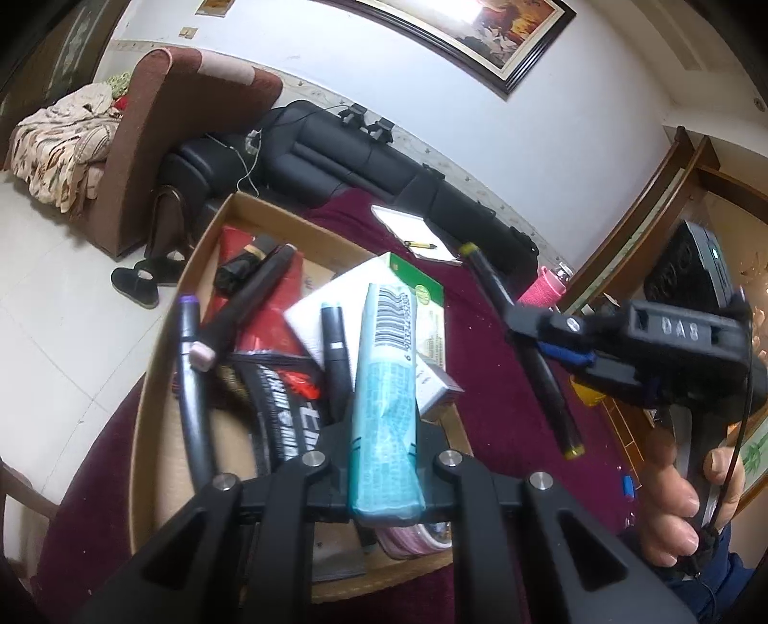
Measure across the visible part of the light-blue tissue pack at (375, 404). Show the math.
Actual size ~ 2.1 cm
Edges: (352, 406), (416, 403)
Apparent size = sqrt((416 - 352)**2 + (406 - 403)**2) = 64 px
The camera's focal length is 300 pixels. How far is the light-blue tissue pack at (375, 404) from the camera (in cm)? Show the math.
Depth = focal length * actual size / apparent size = 300 * 2.1 / 64 = 9.8 cm
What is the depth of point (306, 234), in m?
0.288
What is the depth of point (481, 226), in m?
1.567
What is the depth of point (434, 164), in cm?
155.6
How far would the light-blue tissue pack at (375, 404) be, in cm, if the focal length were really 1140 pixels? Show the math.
Depth = focal length * actual size / apparent size = 1140 * 2.1 / 64 = 37.4 cm
